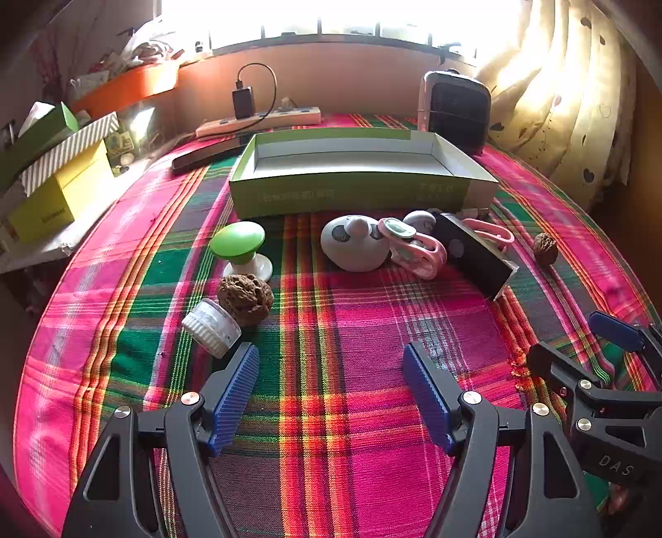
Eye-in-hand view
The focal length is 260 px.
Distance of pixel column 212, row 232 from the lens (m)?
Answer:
Somewhere near 0.192 m.
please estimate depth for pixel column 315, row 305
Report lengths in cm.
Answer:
Pixel column 315, row 305 sits about 14.3 cm away.
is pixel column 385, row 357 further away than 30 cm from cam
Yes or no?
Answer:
no
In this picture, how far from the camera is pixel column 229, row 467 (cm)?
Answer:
Roughly 8.3 cm.
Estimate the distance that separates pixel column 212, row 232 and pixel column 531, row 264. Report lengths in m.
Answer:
I get 0.272 m.
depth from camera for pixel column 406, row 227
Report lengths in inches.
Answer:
It's about 6.2 in away.
